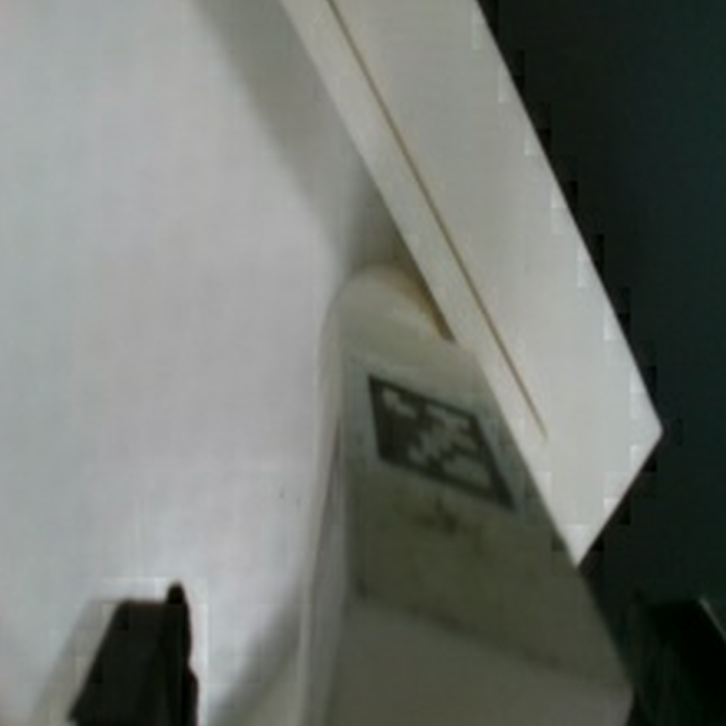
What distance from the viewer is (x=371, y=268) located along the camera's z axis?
13.5cm

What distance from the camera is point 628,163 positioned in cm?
13.8

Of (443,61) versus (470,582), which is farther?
(443,61)

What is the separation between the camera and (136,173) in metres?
0.129

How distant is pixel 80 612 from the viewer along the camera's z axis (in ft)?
0.486

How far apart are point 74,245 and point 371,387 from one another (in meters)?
0.091

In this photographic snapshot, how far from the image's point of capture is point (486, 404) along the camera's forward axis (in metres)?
0.096

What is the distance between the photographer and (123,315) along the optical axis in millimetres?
135

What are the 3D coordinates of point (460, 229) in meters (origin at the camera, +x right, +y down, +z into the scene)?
(0.021, -0.016, 0.110)

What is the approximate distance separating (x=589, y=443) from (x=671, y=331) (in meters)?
0.046

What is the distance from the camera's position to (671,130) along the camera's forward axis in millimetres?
137

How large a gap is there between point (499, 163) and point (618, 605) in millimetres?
99

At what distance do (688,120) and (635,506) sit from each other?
0.063m

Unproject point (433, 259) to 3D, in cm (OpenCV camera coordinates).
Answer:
(1.5, -1.3, 11.1)

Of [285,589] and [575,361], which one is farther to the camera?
[285,589]

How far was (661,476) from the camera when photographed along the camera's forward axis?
0.154 meters

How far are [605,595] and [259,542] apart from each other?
106 millimetres

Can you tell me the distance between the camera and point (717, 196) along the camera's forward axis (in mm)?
140

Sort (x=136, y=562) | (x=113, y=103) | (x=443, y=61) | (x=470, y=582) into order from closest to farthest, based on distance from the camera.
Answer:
(x=470, y=582)
(x=443, y=61)
(x=113, y=103)
(x=136, y=562)

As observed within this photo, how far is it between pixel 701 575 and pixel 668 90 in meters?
0.086

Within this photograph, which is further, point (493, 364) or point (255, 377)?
point (255, 377)

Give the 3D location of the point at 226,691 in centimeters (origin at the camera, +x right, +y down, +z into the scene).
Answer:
(-4.0, 5.5, 15.6)

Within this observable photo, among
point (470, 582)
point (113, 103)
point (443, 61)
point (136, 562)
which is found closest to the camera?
point (470, 582)
